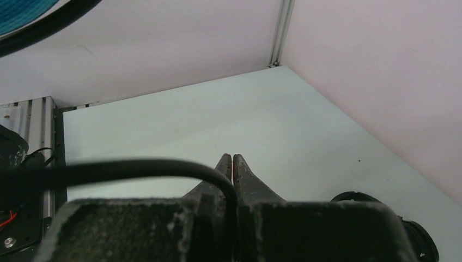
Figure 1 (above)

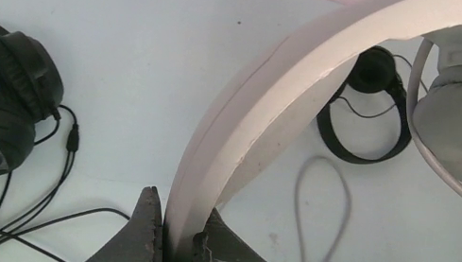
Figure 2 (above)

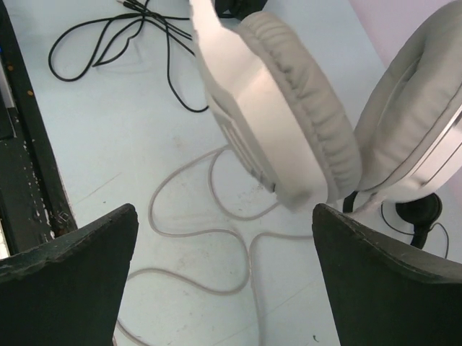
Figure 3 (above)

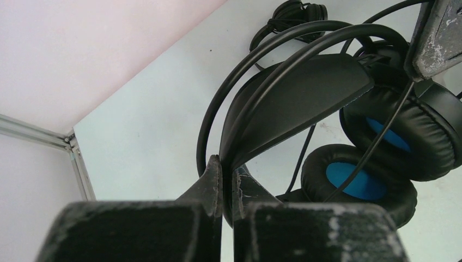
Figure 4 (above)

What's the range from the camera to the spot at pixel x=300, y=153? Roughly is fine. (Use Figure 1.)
Around 553 millimetres.
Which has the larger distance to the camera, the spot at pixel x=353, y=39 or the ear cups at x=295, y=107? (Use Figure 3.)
The spot at pixel x=353, y=39 lies farther out.
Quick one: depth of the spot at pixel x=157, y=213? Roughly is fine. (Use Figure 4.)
About 34 millimetres.
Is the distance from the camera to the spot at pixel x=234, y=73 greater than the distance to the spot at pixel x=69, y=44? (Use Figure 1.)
Yes
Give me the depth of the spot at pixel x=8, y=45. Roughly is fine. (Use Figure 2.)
Approximately 398 millimetres.
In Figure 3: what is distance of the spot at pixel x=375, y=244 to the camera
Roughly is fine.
93 millimetres, roughly.
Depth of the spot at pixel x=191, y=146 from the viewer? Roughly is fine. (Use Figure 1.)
Roughly 541 millimetres.
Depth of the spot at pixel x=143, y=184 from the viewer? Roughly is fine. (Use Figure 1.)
Its depth is about 460 millimetres.
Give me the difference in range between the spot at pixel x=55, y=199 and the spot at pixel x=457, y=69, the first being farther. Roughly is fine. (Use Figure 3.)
It's 244 millimetres farther away.
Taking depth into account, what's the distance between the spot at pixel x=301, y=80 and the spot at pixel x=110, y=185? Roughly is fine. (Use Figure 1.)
About 635 millimetres, straight-line.
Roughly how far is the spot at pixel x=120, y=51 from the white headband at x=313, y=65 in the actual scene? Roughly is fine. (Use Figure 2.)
Around 498 millimetres.
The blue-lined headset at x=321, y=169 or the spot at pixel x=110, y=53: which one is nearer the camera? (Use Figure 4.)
Looks like the blue-lined headset at x=321, y=169.
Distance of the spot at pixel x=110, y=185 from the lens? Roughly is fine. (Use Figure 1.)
Around 453 millimetres.
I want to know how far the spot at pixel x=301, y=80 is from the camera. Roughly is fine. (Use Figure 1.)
Close to 786 millimetres.
